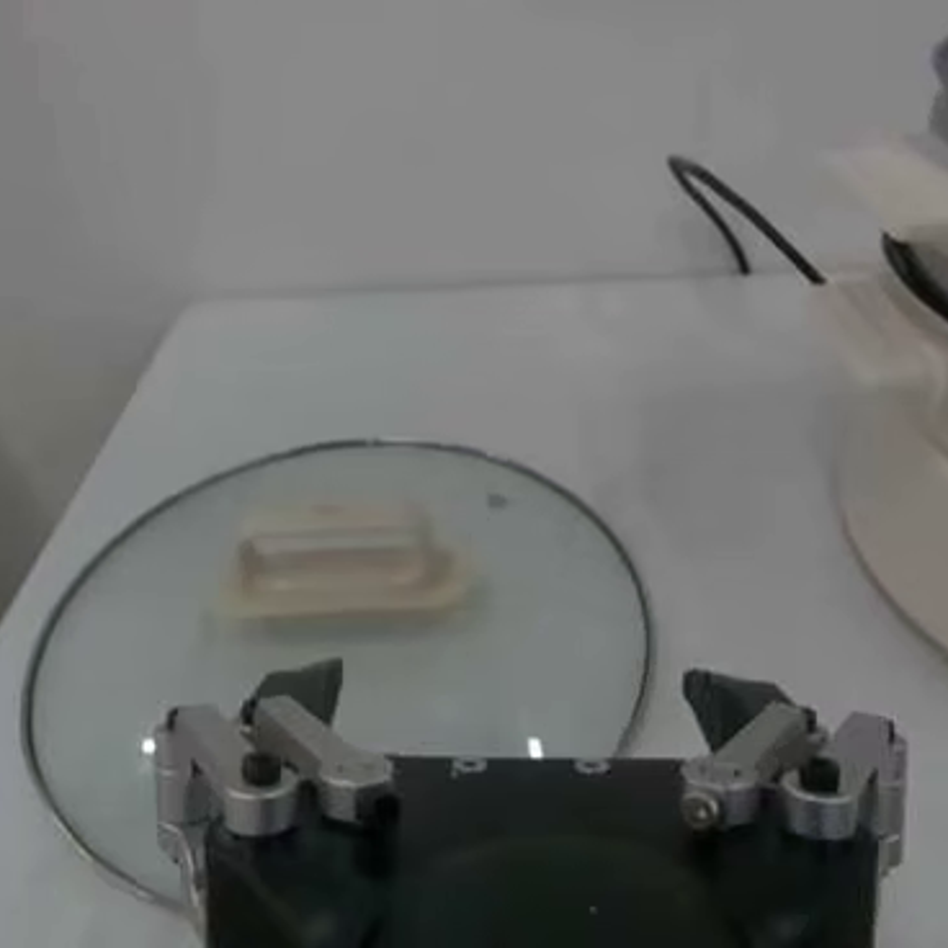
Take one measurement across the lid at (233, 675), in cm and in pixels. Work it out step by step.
True size ≈ 28.5 cm
Edge pixels: (26, 746), (619, 545)
Size in pixels = √((619 − 26)² + (746 − 545)²) = 626 px
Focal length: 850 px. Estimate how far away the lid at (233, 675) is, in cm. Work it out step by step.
Depth = focal length × true size ÷ size in pixels = 850 × 28.5 ÷ 626 = 38.7 cm
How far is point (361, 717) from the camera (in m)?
0.358
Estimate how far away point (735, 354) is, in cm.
59.2
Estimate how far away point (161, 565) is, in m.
0.431
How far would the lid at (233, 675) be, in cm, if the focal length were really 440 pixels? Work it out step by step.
Depth = focal length × true size ÷ size in pixels = 440 × 28.5 ÷ 626 = 20.0 cm
